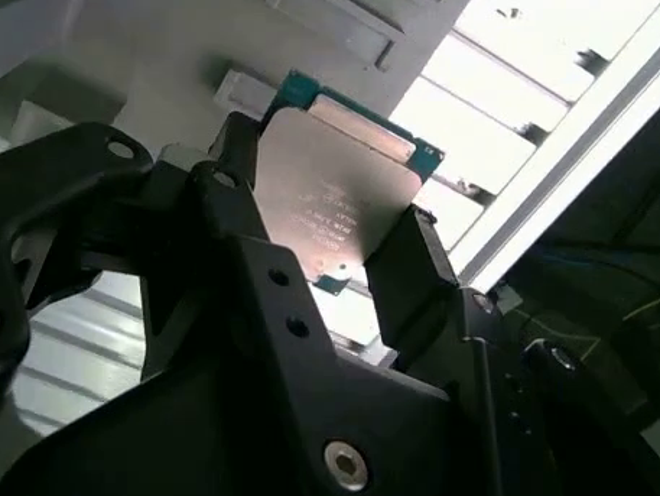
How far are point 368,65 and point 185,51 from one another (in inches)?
3.14

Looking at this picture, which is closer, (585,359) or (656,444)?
(585,359)

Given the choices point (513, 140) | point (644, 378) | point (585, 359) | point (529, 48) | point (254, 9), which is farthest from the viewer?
point (585, 359)

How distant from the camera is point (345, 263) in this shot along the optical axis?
0.157 meters

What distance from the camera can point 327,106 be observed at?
0.133 m

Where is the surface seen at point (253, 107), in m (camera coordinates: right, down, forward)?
(-0.033, -0.061, 0.244)

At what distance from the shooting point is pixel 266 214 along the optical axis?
14.6 cm

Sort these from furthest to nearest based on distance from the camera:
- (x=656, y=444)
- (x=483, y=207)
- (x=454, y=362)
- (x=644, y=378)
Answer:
(x=656, y=444)
(x=644, y=378)
(x=483, y=207)
(x=454, y=362)

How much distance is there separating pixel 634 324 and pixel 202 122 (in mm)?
1459

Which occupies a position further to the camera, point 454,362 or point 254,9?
point 254,9

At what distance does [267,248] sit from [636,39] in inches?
9.44

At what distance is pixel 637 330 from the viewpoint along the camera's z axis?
57.78 inches

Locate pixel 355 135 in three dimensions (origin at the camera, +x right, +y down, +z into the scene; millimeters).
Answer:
(6, -27, 137)

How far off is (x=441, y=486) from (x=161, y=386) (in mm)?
38

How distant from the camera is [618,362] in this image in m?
1.523

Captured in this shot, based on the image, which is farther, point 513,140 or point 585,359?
point 585,359

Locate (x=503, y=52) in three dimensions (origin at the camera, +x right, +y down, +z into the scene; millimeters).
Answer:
(78, -88, 257)

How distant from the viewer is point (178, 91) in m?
0.248

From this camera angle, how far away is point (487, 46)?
25.5cm

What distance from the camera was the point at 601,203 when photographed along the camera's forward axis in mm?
1222

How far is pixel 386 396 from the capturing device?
3.40 inches

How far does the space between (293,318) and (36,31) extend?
17.7 centimetres

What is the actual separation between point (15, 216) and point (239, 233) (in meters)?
0.034
